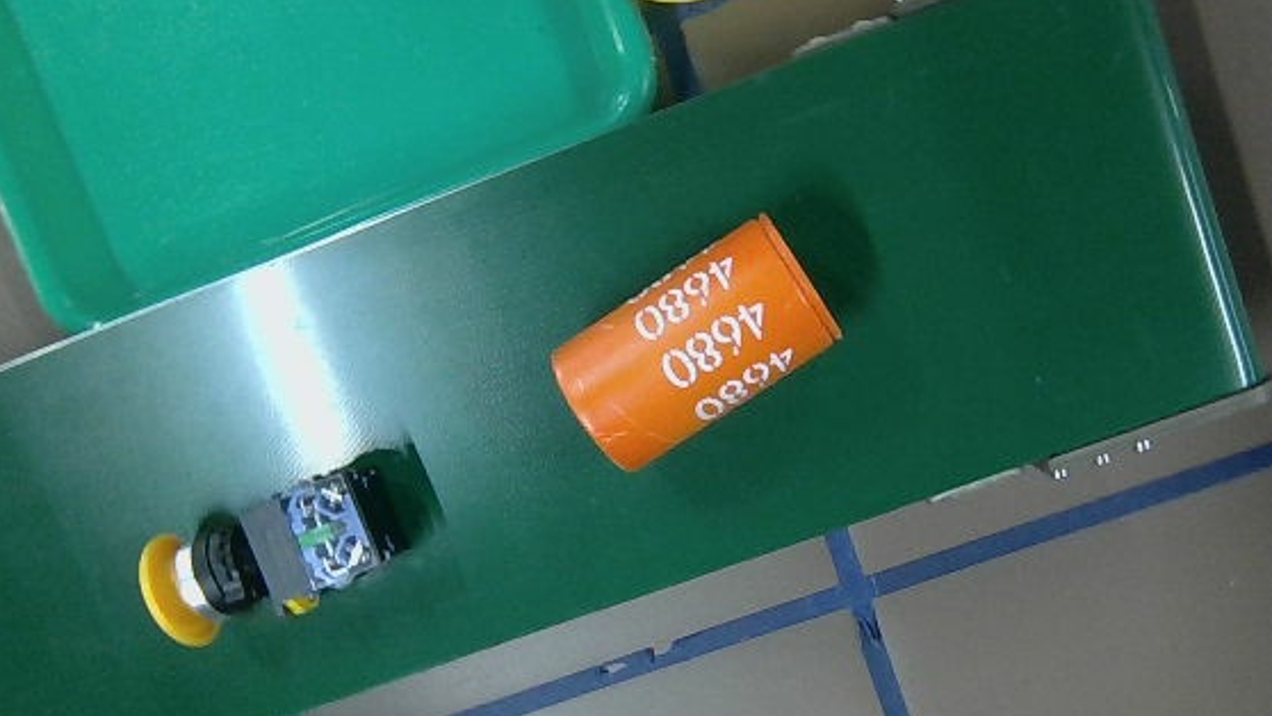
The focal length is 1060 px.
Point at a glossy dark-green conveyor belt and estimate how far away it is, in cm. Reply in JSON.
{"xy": [974, 169], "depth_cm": 33.8}
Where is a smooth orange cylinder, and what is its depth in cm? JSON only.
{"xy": [735, 318], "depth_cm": 31.5}
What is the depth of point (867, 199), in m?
0.341
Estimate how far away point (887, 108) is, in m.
0.337
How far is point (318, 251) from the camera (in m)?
0.354
